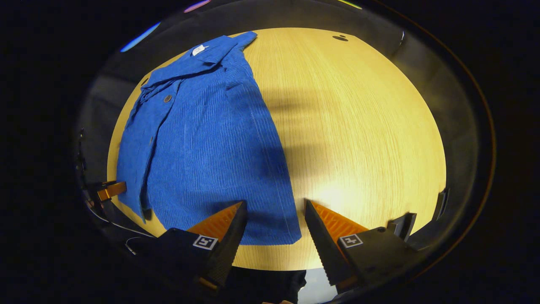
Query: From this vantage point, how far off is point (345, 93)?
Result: About 165mm
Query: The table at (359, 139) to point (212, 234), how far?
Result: About 191mm
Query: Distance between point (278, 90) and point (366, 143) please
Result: About 150mm
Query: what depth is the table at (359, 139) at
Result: About 144mm
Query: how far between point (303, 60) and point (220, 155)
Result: About 247mm
